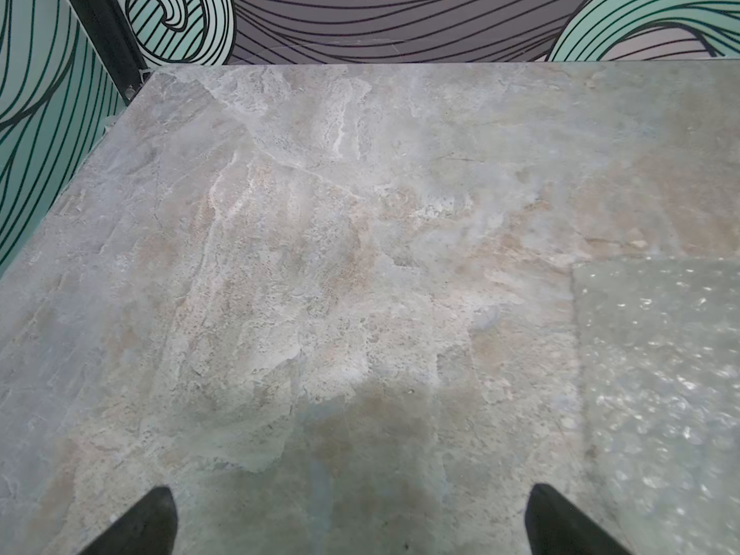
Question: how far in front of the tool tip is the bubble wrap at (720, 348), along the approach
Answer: 0.073 m from the fingertips.

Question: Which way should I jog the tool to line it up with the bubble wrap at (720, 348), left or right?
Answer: right

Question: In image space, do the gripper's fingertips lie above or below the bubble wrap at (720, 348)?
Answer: The gripper's fingertips appear below the bubble wrap at (720, 348) in the image.

